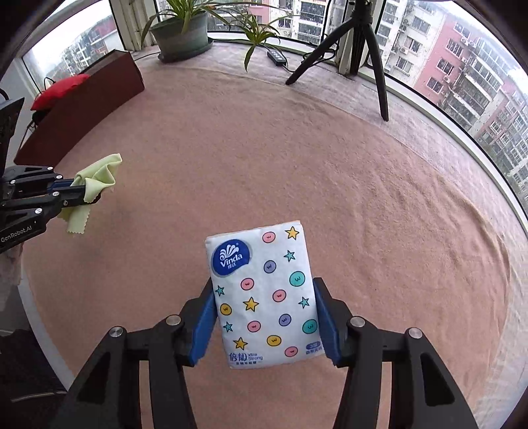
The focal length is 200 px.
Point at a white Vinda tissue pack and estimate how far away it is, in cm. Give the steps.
Location: (264, 297)
Edges: (215, 305), (314, 288)
Size in pixels = √((314 − 215)² + (305 − 288)²) = 100 px
True size ≈ 5.0 cm
Distance = focal length × true size / size in pixels = 200 × 5.0 / 100 = 10.0 cm
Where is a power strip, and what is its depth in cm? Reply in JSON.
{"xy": [277, 57], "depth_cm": 30.8}
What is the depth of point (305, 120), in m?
0.24
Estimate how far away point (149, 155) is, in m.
0.23
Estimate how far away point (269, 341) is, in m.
0.09
